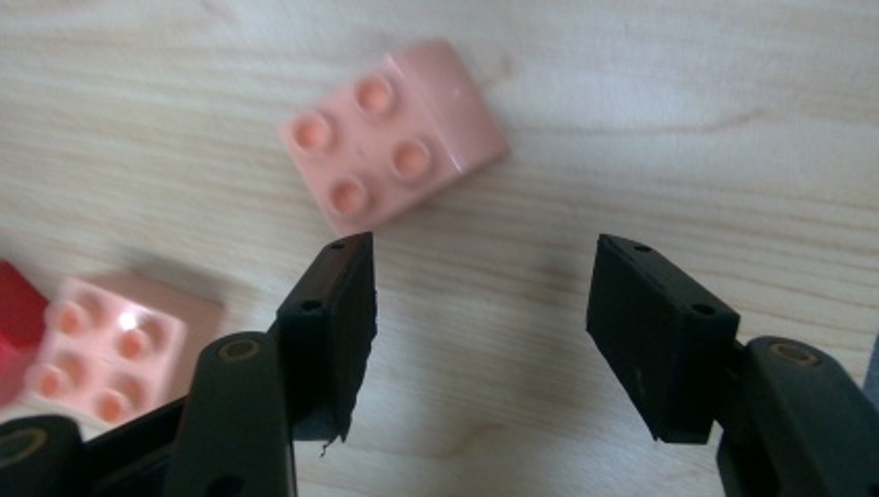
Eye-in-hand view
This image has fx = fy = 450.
Measured from the camera, the pink brick seen at 401,133 is 12.0 centimeters away.
The true width of the pink brick seen at 401,133 is 3.6 centimeters.
Judging from the image, the pink brick seen at 401,133 is about 5.2 centimeters long.
